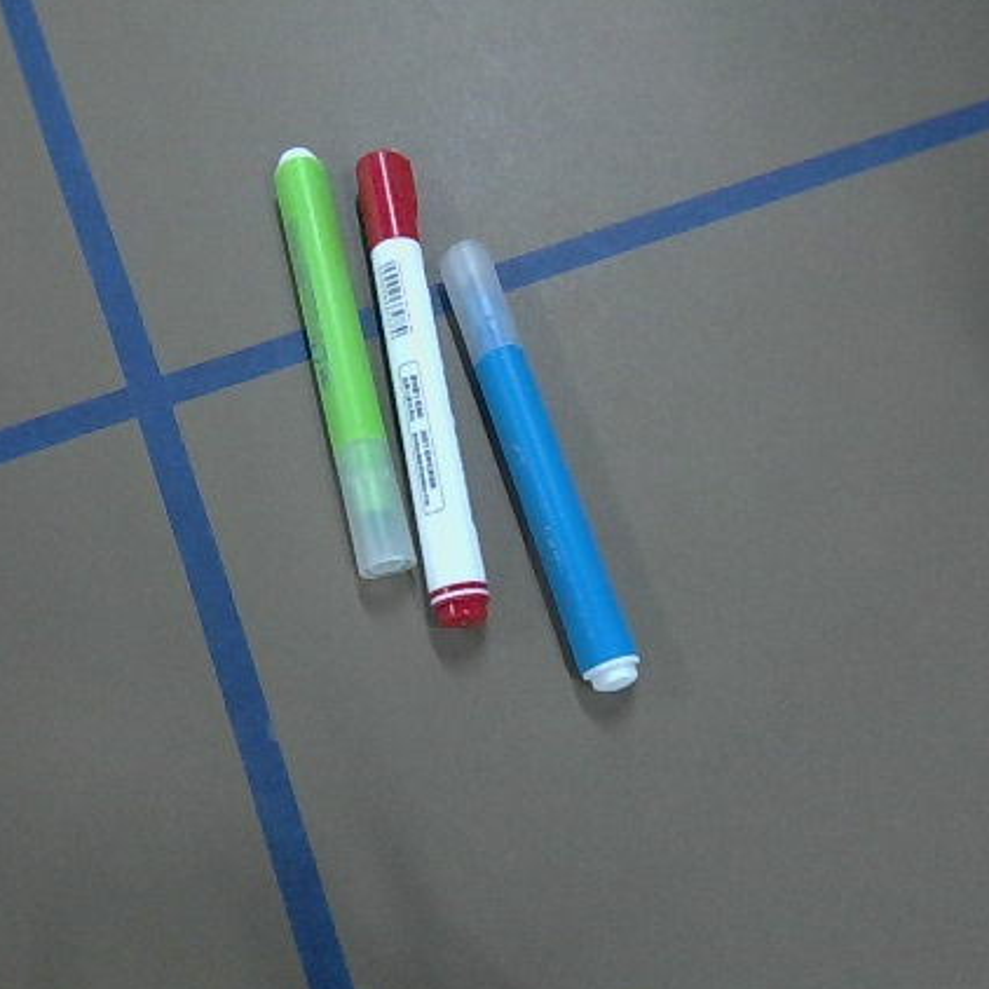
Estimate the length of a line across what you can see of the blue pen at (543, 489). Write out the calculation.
Real span ~ 13.4 cm
Edge pixels: (453, 247), (618, 689)
Apparent span = sqrt((618 - 453)**2 + (689 - 247)**2) = 472 px
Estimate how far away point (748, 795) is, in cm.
27.6
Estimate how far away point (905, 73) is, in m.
0.352
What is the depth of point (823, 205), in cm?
33.5
